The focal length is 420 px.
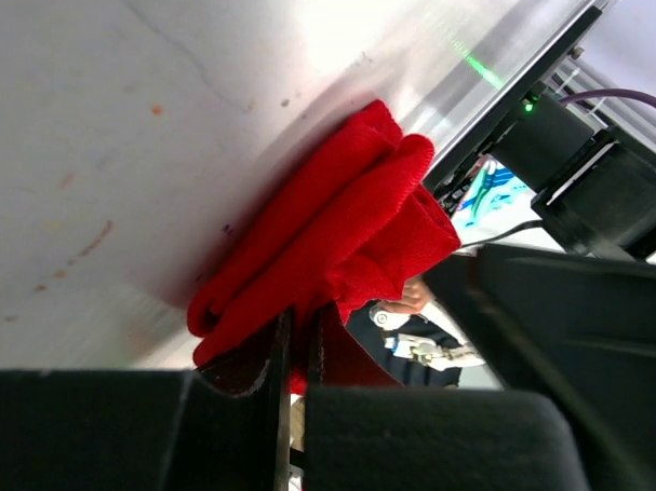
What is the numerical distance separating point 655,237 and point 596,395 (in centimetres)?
24.3

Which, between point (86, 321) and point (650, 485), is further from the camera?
point (650, 485)

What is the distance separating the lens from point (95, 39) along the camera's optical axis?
1.32 inches

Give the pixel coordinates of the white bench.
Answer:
(144, 118)

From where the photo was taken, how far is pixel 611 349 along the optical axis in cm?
12.1

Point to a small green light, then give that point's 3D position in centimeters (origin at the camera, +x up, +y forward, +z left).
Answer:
(529,106), at (10.7, 32.5, -15.4)

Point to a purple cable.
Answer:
[619,93]

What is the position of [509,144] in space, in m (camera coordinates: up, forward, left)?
(0.081, 0.337, -0.145)

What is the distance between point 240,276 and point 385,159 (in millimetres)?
53

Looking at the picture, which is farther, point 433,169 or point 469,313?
point 433,169

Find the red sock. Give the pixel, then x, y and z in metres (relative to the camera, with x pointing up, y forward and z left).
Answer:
(337, 227), at (0.005, 0.116, -0.003)

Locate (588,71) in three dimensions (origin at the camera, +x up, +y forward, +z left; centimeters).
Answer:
(24.4, 59.3, -36.6)

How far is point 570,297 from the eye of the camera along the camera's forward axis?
12.4cm

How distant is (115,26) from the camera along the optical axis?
0.111 ft

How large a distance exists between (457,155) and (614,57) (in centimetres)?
42.2

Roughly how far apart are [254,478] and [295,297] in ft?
0.201

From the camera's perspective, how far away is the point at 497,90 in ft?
0.907

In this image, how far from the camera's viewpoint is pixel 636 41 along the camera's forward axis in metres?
0.532

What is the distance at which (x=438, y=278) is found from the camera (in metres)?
0.178

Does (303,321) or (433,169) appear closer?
(303,321)

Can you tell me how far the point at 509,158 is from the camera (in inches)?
13.51
